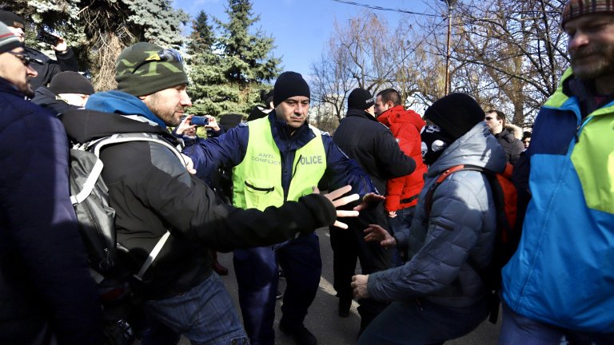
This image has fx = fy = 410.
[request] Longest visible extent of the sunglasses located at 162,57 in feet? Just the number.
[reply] 0.5
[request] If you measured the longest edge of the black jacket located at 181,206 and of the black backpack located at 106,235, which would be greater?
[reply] black jacket
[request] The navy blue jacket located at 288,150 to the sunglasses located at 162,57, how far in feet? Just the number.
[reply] 2.3
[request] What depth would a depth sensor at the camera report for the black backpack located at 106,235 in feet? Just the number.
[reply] 3.5
